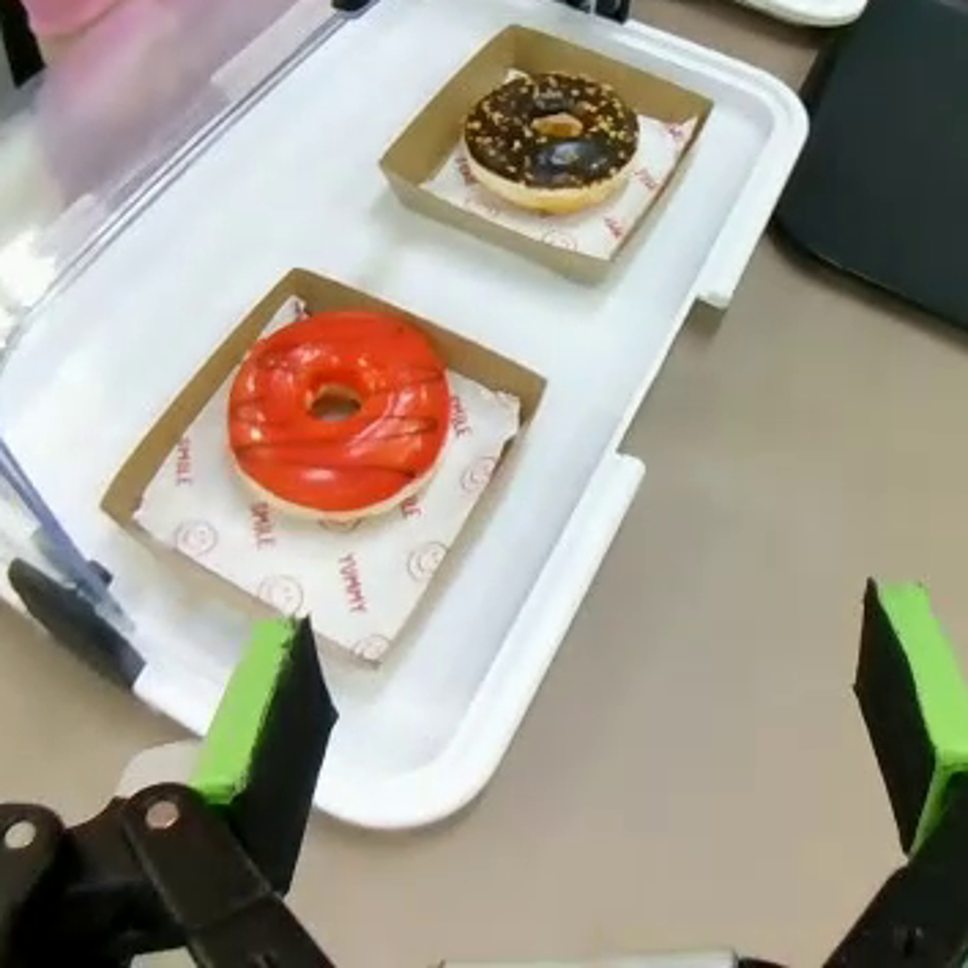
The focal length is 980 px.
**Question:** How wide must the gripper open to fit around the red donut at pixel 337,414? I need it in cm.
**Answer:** 8.9

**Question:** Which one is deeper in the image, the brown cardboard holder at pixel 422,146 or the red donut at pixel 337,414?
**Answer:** brown cardboard holder

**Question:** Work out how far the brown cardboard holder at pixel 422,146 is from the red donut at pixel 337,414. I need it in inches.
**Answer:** 6.7

